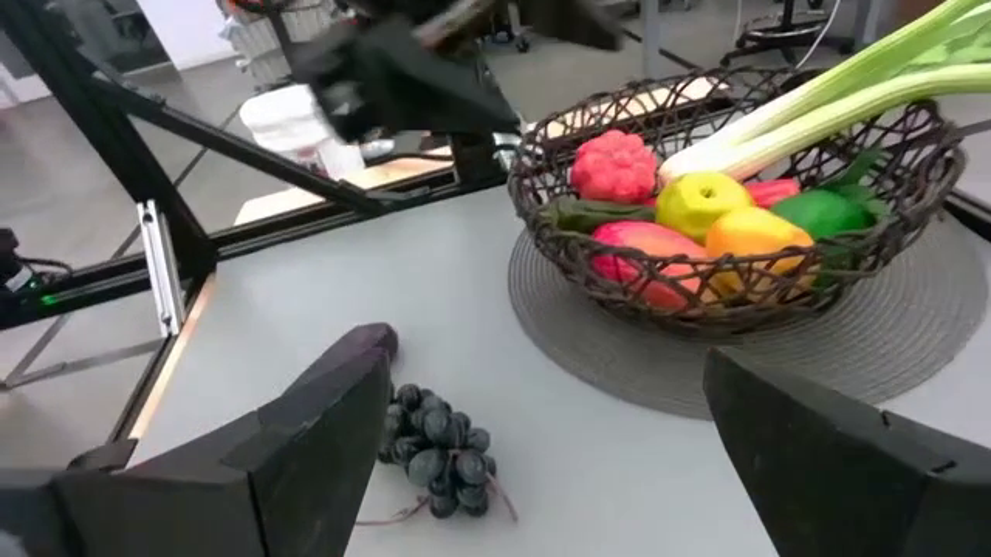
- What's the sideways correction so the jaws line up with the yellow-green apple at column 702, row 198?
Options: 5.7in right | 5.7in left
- 5.7in right
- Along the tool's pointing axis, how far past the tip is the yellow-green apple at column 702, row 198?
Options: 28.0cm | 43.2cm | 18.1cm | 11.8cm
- 28.0cm
